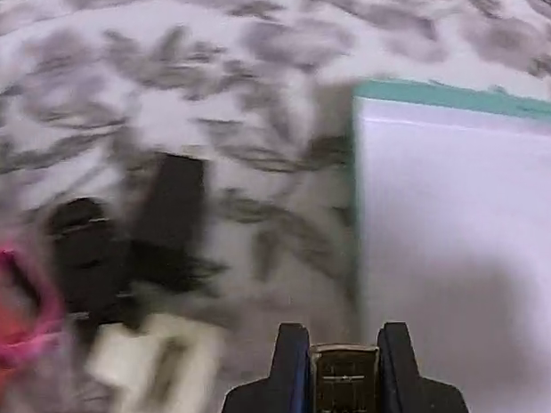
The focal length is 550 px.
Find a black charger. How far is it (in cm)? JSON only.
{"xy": [174, 216], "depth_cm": 22.7}
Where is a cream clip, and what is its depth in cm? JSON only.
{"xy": [157, 372], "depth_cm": 20.7}
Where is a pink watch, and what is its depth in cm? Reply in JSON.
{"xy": [5, 305], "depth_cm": 22.6}
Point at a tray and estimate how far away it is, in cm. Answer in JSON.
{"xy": [517, 114], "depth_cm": 31.7}
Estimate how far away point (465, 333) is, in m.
0.258
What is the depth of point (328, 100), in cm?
32.2
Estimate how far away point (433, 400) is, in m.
0.091
